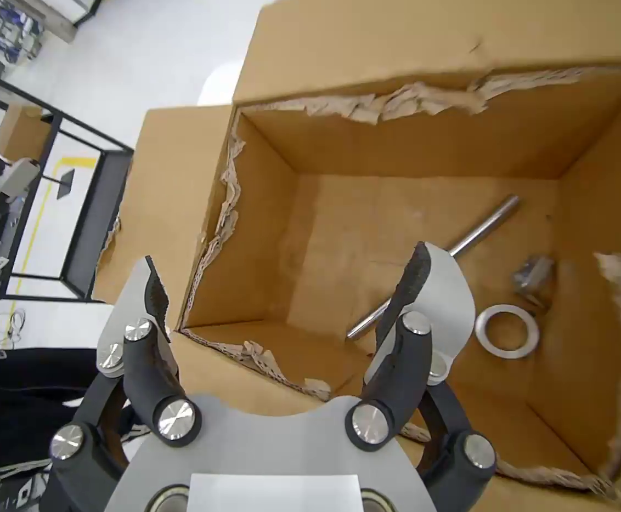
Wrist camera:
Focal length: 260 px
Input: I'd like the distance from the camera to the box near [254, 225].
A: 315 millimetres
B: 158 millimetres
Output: A
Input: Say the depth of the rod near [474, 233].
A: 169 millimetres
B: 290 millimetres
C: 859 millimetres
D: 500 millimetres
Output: B
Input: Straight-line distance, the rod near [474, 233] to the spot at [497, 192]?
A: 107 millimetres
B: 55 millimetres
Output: B
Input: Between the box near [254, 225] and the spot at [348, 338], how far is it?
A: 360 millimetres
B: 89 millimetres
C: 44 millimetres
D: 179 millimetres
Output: D
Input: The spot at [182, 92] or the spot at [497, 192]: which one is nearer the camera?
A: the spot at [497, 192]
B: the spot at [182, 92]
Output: A
